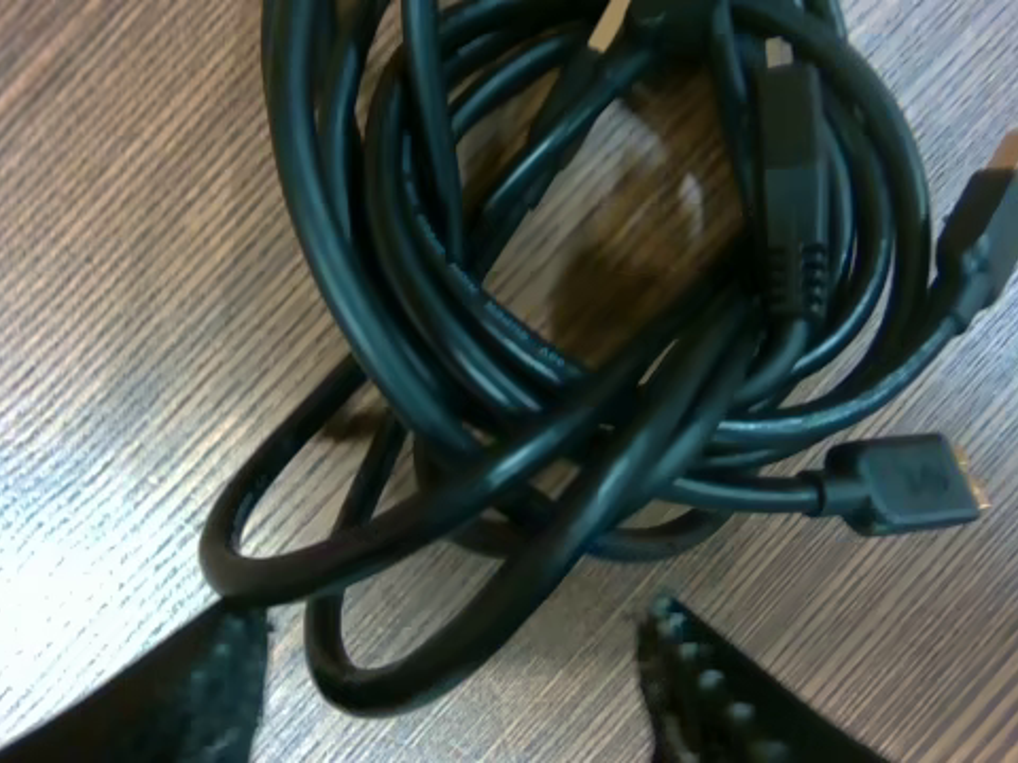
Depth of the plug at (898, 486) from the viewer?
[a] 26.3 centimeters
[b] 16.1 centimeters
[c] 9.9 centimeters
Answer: c
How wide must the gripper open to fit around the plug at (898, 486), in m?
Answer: 0.014 meters
